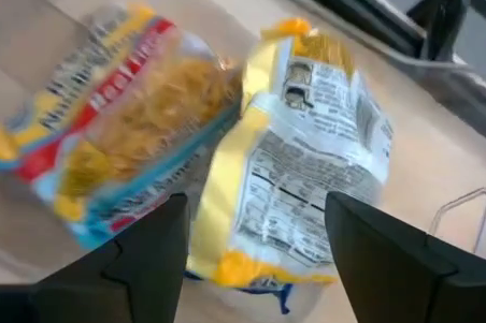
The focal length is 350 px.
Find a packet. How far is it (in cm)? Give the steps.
Location: (304, 147)
Edges: (259, 280), (343, 46)
Apparent span = √((343 − 259)² + (280 − 46)²) = 249 px
True span ≈ 10.3 cm
Distance = focal length × true span / apparent span = 350 × 10.3 / 249 = 14.5 cm
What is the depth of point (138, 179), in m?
0.17
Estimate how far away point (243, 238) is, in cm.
12.8
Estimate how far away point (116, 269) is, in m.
0.06
